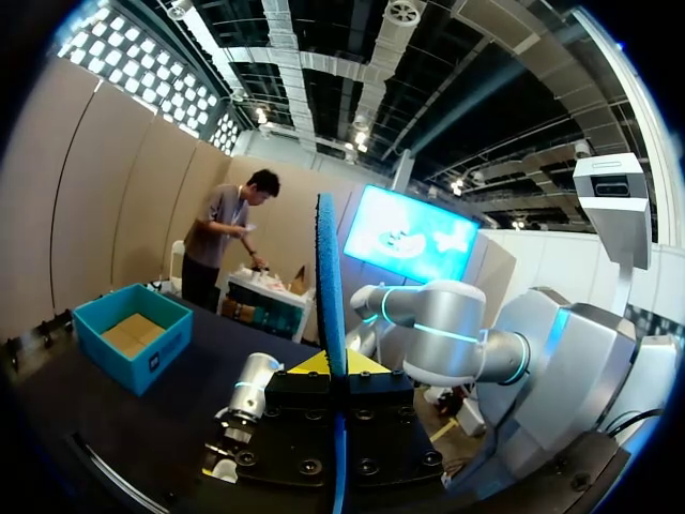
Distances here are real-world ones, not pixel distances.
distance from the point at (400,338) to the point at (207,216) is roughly 85.6 inches
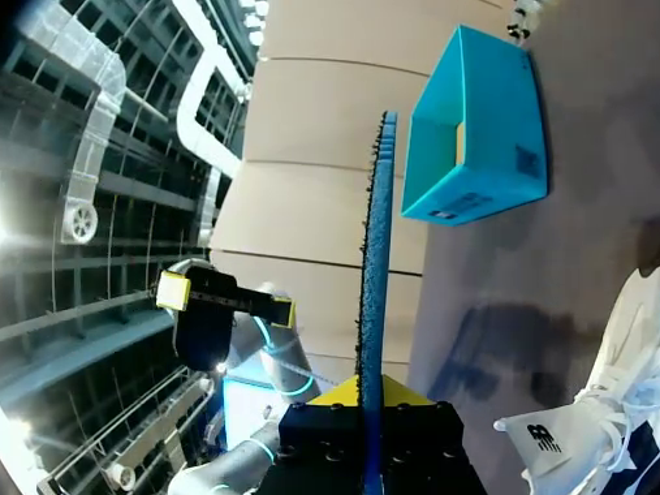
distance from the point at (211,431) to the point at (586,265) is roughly 339.2 inches
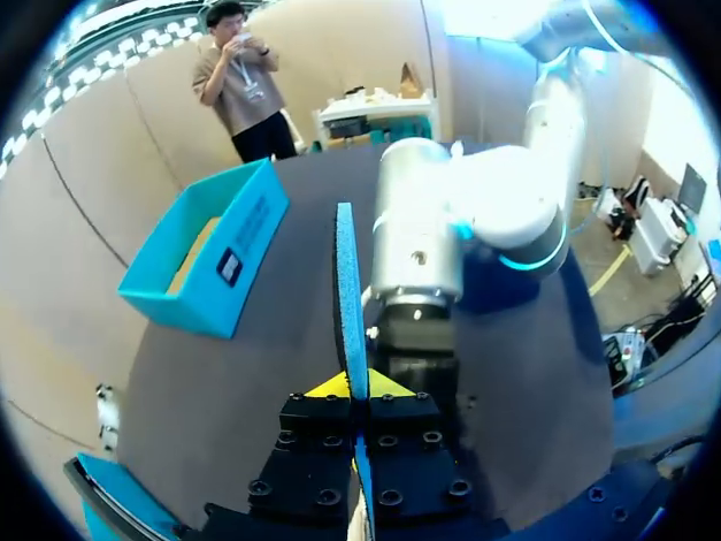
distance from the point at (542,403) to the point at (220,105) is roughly 63.7 inches
